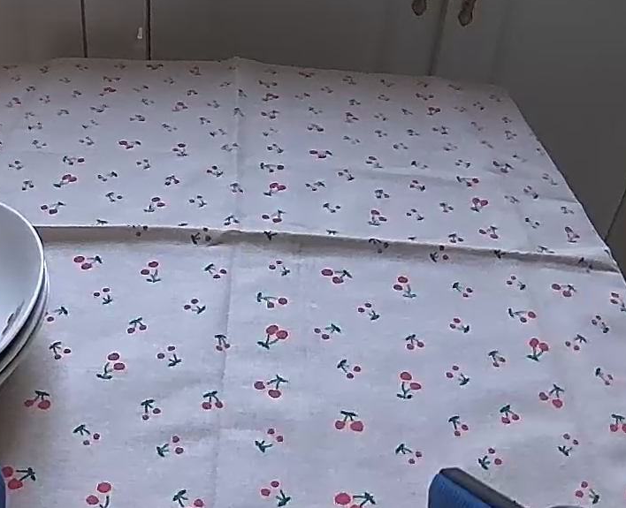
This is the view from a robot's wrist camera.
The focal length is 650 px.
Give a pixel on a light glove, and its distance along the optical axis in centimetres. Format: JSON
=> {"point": null, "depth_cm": null}
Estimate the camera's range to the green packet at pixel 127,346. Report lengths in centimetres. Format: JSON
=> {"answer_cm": null}
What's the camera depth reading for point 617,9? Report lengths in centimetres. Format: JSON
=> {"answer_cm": 82.2}
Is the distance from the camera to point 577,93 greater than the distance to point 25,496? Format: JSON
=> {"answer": true}
